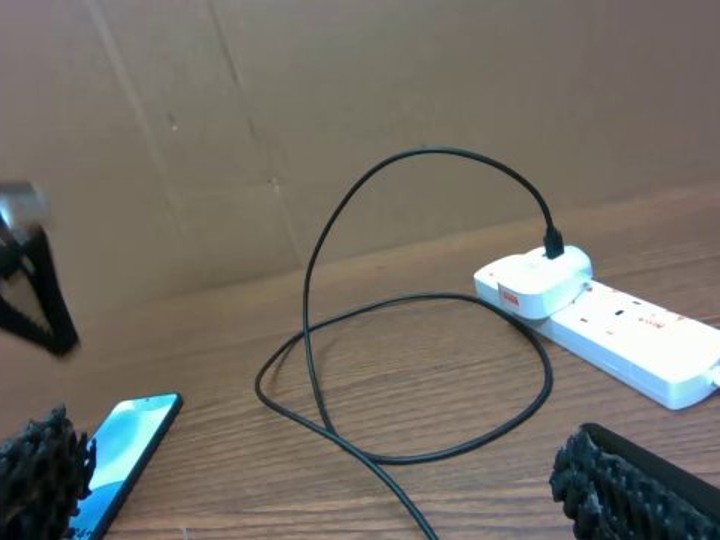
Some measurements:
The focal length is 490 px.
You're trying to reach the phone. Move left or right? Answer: left
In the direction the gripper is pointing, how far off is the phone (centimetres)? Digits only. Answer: 25.3
